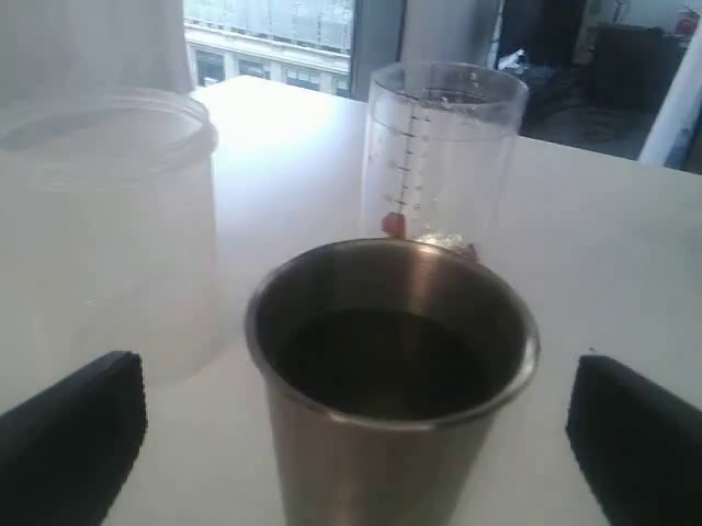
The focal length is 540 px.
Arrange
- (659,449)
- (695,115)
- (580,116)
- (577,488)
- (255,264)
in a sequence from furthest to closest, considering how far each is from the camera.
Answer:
1. (580,116)
2. (695,115)
3. (255,264)
4. (577,488)
5. (659,449)

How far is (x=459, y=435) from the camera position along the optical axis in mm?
141

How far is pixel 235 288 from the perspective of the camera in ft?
1.233

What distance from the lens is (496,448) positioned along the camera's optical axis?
0.273 m

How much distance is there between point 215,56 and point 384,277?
301.6 centimetres

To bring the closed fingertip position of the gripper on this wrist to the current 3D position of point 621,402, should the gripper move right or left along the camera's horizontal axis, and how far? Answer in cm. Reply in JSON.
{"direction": "right", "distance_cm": 4.8}

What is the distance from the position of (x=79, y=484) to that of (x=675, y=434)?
0.324 feet

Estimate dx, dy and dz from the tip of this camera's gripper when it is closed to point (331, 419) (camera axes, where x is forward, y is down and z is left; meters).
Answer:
(0.016, 0.013, 0.006)

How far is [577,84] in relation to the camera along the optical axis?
325.5 cm

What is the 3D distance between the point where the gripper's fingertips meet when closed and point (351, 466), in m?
0.039

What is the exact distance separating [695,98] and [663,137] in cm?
17.4

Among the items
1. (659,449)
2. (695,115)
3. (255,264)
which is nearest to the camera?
(659,449)

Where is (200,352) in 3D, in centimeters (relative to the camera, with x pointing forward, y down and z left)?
(30.9, 6.5, 8.5)

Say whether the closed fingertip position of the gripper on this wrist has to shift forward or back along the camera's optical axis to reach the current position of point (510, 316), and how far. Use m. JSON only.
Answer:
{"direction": "forward", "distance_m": 0.057}

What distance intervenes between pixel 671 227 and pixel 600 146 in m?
2.381

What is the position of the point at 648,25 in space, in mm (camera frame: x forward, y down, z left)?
(3144, -1229, -1725)

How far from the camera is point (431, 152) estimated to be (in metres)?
0.283

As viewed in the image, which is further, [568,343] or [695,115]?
[695,115]

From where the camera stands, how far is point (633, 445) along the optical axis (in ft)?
0.316

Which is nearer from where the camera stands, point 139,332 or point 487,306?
point 487,306

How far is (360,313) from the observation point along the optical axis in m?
0.206

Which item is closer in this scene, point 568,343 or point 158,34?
point 568,343

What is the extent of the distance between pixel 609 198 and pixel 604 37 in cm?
291.4

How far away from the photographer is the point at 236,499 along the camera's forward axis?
0.805ft

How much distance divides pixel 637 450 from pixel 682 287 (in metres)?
0.359

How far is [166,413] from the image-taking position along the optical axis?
28.4cm

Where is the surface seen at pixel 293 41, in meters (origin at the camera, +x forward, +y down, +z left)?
(2.625, -0.957, 0.271)
